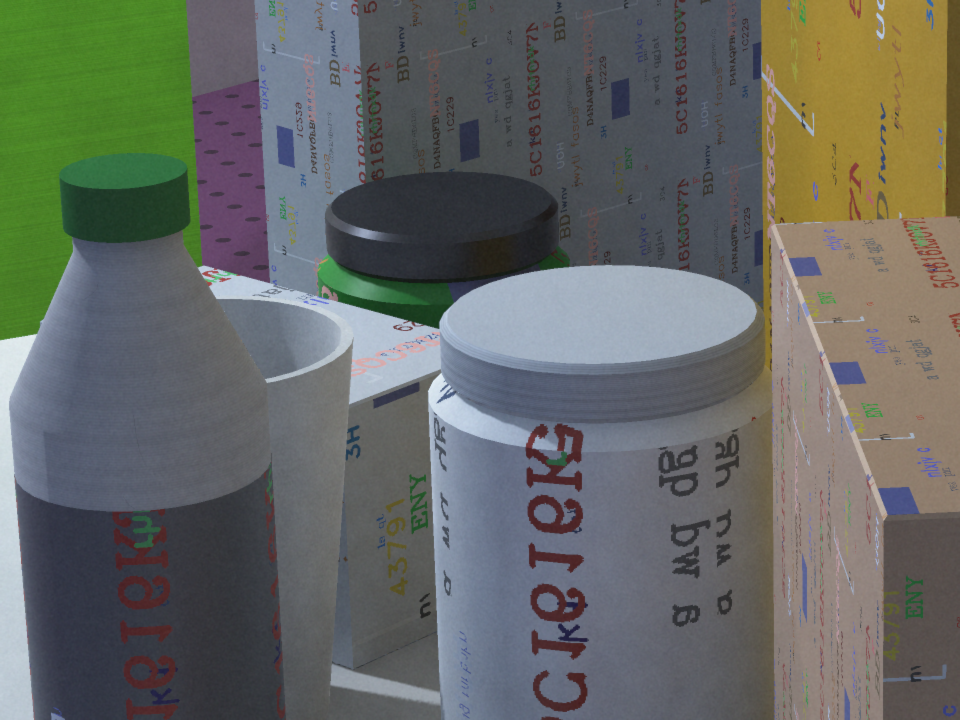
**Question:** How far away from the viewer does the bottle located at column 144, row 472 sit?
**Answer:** 84.2 cm.

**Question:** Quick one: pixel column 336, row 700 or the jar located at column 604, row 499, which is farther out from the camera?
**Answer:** Pixel column 336, row 700.

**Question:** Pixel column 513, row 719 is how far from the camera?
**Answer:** 88.1 cm.

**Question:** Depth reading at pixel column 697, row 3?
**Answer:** 124.9 cm.

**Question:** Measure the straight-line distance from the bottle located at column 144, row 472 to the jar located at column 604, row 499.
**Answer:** 10.8 cm.

